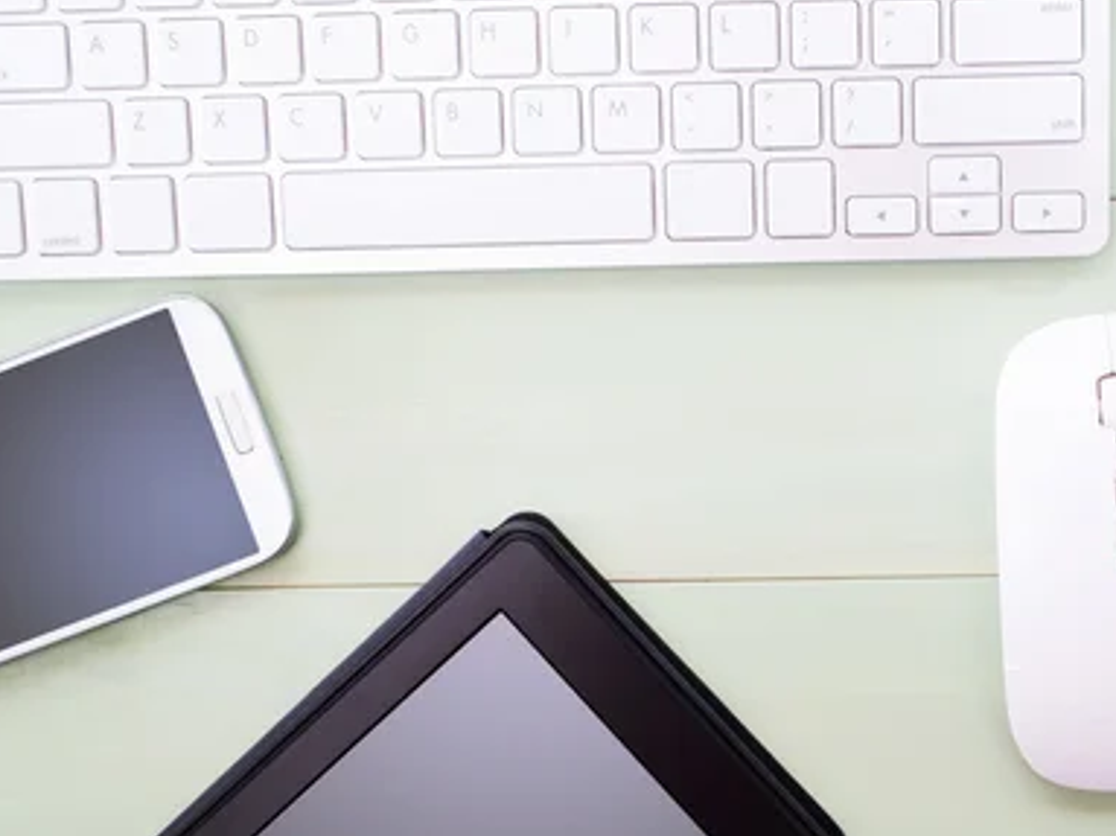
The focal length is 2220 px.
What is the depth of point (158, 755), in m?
0.566
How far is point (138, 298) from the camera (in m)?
0.560
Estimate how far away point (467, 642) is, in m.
0.544
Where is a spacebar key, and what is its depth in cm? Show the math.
Position in the image: (470, 208)
Opposite edges: (284, 211), (651, 202)
Apparent size = √((651 - 284)² + (211 - 202)²) = 367 px
Real size ≈ 9.0 cm
Depth = focal length · real size / apparent size = 2220 · 9.0 / 367 = 54.4 cm
